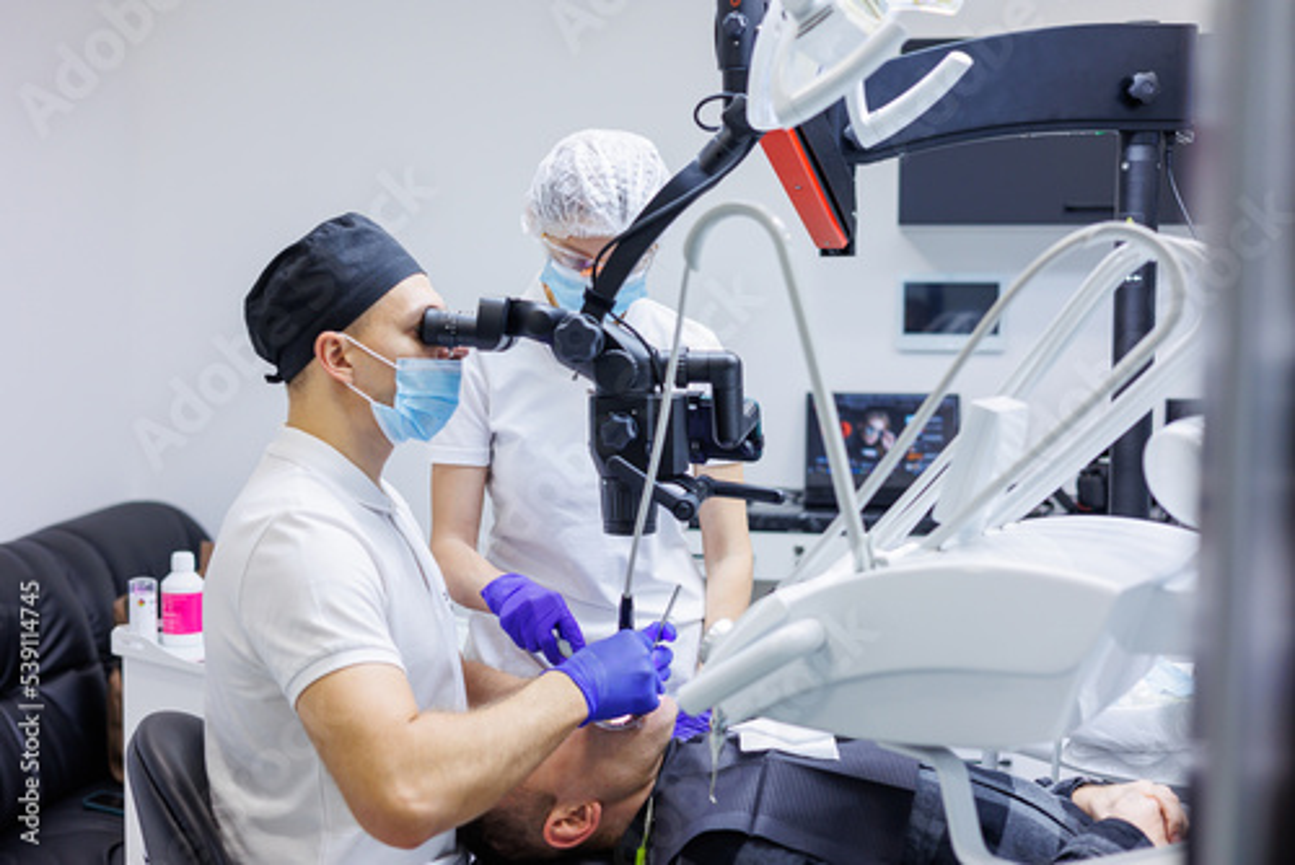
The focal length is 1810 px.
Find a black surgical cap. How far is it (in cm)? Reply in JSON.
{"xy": [322, 288], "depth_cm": 211.4}
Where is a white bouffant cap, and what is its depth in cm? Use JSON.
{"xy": [594, 185], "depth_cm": 249.5}
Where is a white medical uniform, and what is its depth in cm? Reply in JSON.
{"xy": [565, 495], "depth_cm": 260.0}
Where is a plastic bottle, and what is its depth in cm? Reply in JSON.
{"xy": [182, 602], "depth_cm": 320.0}
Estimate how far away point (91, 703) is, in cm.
343.8
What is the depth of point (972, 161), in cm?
387.3
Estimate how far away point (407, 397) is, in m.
2.12
